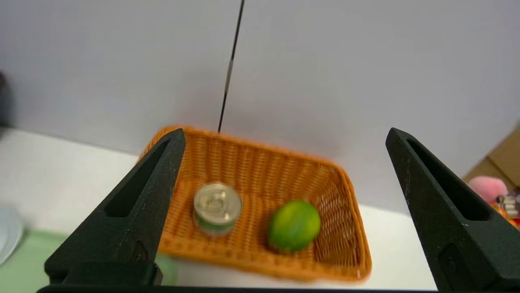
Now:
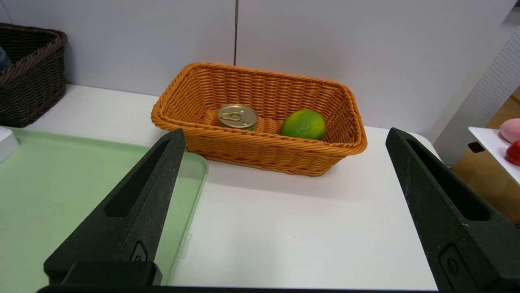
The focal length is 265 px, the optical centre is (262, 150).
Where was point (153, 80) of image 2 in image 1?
[118, 136]
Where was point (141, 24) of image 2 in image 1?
[108, 77]
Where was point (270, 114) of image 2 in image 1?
[255, 192]
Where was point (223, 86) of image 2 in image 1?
[203, 156]
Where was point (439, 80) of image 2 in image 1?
hidden
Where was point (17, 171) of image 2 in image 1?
out of view
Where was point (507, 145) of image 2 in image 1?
hidden
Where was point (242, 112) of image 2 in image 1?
[224, 196]
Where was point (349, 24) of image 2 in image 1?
[356, 108]
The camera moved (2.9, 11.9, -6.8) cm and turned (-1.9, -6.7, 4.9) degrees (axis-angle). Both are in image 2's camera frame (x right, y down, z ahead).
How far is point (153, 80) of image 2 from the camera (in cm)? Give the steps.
Same point in image 1: (118, 136)
Lens distortion: small
Without the rotation = (118, 136) rotated by (1.9, 6.7, -4.9) degrees = (155, 139)
Parallax in y = 139 - 80 = 59 px
Pixels from centre = 139 - 150 = -11 px
Depth = (focal length × move down - pixels from centre × move ahead) / parallax = (265 × 11.9 - (-11) × (-6.8)) / 59 = (3153.5 - 74.8) / 59 = 3078.7 / 59 = 52.2 cm
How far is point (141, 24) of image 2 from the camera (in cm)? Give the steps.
Same point in image 1: (108, 77)
Lens distortion: small
Without the rotation = (108, 77) rotated by (1.9, 6.7, -4.9) degrees = (140, 84)
Parallax in y = 84 - 24 = 60 px
Pixels from centre = 84 - 150 = -66 px
Depth = (focal length × move down - pixels from centre × move ahead) / parallax = (265 × 11.9 - (-66) × (-6.8)) / 60 = (3153.5 - 448.8) / 60 = 2704.7 / 60 = 45.1 cm
